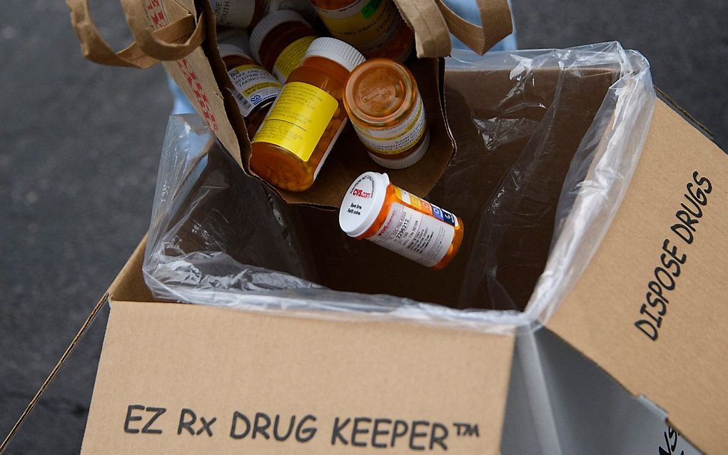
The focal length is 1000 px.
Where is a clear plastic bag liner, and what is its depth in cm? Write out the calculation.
Location: (492, 180)
Endpoints: (146, 279), (641, 144)
Apparent size = sqrt((641 - 146)^2 + (279 - 144)^2) = 513 px
True size: about 32.8 cm
Distance = focal length * true size / apparent size = 1000 * 32.8 / 513 = 63.9 cm
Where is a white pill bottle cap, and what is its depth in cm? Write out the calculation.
Location: (362, 203)
Endpoints: (347, 234), (379, 173)
Apparent size = sqrt((379 - 347)^2 + (234 - 173)^2) = 69 px
True size: about 4.0 cm
Distance = focal length * true size / apparent size = 1000 * 4.0 / 69 = 58.0 cm
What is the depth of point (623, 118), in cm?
55.0
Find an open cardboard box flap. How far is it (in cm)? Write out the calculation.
Location: (289, 379)
Endpoints: (100, 366), (504, 393)
Apparent size = sqrt((504 - 100)^2 + (393 - 366)^2) = 405 px
True size: about 20.1 cm
Distance = focal length * true size / apparent size = 1000 * 20.1 / 405 = 49.6 cm
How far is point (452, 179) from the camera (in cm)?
68.2
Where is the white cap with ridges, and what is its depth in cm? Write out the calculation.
Location: (335, 53)
Endpoints: (308, 45), (365, 60)
Apparent size = sqrt((365 - 308)^2 + (60 - 45)^2) = 59 px
True size: about 3.5 cm
Distance = focal length * true size / apparent size = 1000 * 3.5 / 59 = 59.3 cm
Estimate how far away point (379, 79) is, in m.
0.602
